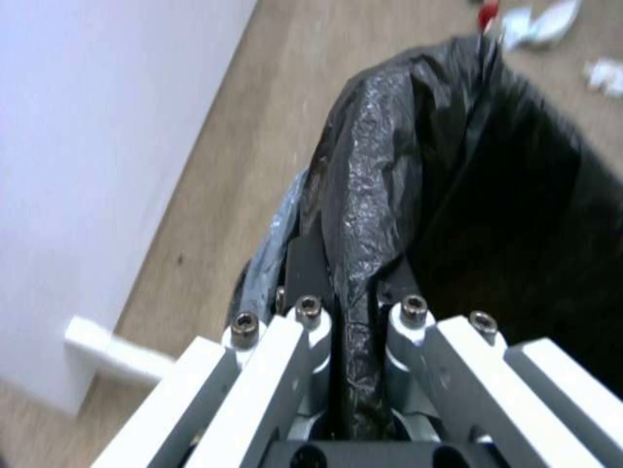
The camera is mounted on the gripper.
Query: Checking: how far is the spot at (261,115) from my camera right now? Answer in metres. Round it. Return JSON.
Result: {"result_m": 0.80}
Query: How much is the distance from the spot at (320,232) to the spot at (150,229)? Answer in metres. Round it. Return JSON.
Result: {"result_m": 0.55}
Query: Say the depth of the spot at (230,47). Answer in metres. Round it. Return JSON.
Result: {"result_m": 0.87}
